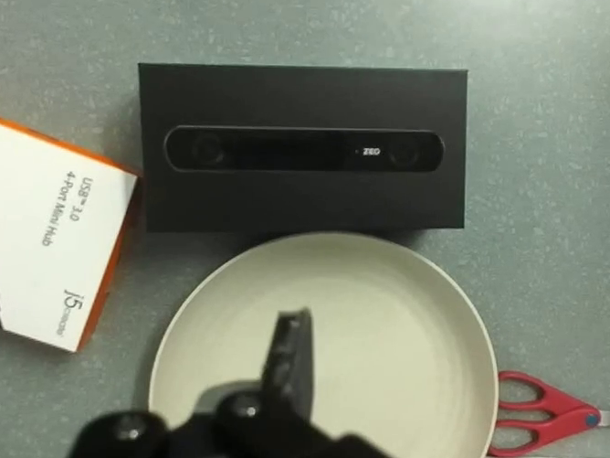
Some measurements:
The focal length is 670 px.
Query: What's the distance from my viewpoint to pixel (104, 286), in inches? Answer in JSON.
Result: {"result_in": 18.6}
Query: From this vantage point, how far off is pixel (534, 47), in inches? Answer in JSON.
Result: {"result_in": 19.2}
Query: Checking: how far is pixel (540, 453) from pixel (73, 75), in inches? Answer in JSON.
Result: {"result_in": 17.8}
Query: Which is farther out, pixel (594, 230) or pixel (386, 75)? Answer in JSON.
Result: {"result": "pixel (594, 230)"}
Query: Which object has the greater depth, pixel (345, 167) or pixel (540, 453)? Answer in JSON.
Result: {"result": "pixel (540, 453)"}
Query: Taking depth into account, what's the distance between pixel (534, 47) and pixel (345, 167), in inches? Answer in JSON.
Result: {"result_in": 7.0}
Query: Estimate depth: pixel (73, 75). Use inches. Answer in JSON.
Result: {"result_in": 18.6}
